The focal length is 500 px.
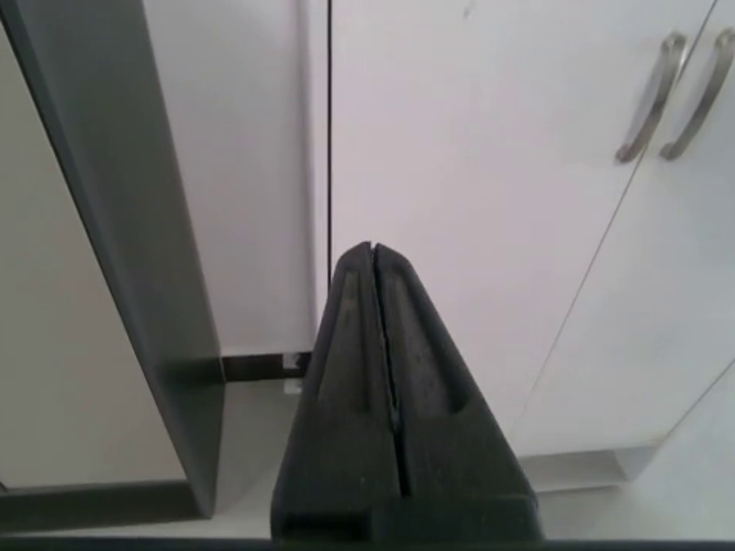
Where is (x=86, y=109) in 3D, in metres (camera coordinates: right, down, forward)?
(-0.149, -0.088, 0.255)

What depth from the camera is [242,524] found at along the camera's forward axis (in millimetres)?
560

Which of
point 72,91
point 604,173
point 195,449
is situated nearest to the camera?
point 72,91

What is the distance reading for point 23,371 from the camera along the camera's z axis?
1.088 ft

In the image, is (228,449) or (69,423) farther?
(228,449)

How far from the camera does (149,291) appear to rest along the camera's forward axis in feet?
1.15

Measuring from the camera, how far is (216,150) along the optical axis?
45.6 cm

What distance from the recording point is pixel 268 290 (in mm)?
586

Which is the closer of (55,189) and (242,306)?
(55,189)

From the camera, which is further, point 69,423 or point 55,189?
point 69,423

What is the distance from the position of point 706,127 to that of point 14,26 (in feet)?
1.21

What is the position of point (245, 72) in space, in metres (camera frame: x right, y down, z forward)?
(-0.104, -0.172, 0.420)

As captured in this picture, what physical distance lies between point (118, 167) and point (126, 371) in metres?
0.14

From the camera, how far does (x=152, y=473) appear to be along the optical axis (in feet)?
1.54

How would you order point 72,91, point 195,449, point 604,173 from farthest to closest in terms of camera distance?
point 195,449
point 604,173
point 72,91

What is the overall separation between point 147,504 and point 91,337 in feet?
1.02

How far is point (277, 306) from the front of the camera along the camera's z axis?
606 millimetres

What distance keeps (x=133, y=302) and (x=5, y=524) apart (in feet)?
1.36

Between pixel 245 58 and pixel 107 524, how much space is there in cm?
51.4

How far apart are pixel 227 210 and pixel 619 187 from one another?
34.6 cm

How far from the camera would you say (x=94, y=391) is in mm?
357

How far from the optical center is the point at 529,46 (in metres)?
0.27

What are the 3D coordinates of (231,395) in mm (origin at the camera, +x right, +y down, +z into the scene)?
(-183, 161, 659)
